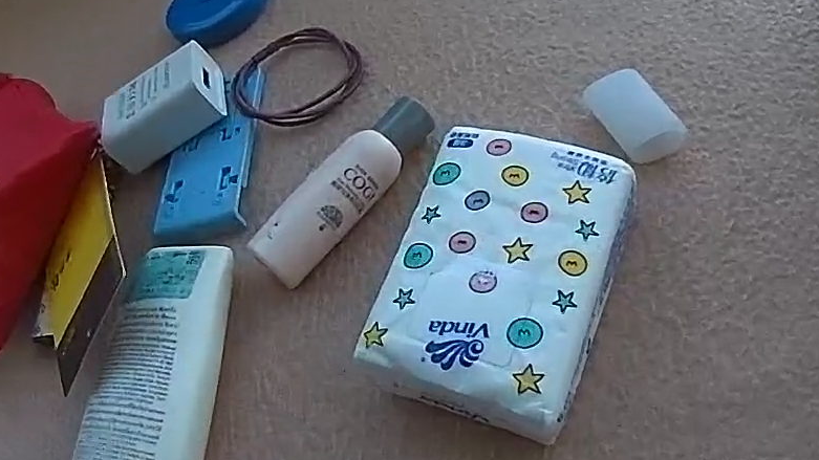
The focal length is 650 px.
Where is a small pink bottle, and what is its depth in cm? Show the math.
Location: (360, 171)
Edges: (321, 164), (368, 209)
Size in pixels = √((368 − 321)² + (209 − 164)²) = 65 px
Actual size ≈ 2.0 cm
Distance from the camera = focal length × actual size ÷ size in pixels = 650 × 2.0 ÷ 65 = 20.0 cm
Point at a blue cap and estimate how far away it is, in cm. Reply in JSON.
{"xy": [219, 1], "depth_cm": 26.2}
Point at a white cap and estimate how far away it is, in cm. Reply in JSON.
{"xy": [622, 101], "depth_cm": 17.8}
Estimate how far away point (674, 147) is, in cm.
17.5
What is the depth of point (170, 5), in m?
0.300
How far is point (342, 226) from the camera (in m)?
0.194
